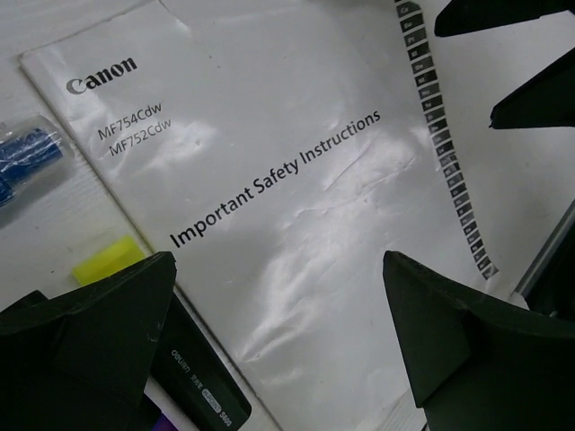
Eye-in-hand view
Question: If this photo were printed and then turned round through a full circle, which side would the blue cap near (x=29, y=153) be on, left or right?
Answer: Left.

Question: If this image is rotated 90 degrees counterclockwise, would the blue cap near (x=29, y=153) end up above or below the gripper?
Answer: Below.

Question: Compared with the white booklet near (x=244, y=136), does the blue cap near (x=29, y=153) need the focus ring turned more toward infinity?
Answer: No.

